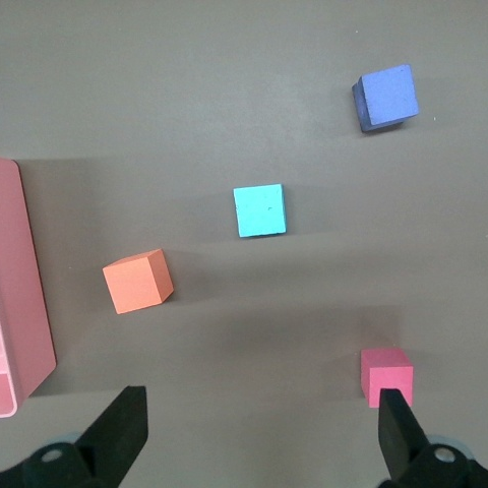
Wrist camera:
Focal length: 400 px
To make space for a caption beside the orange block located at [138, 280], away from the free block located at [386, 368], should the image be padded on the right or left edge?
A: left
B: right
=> A
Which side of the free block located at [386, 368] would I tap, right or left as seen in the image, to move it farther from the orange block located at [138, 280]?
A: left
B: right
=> A
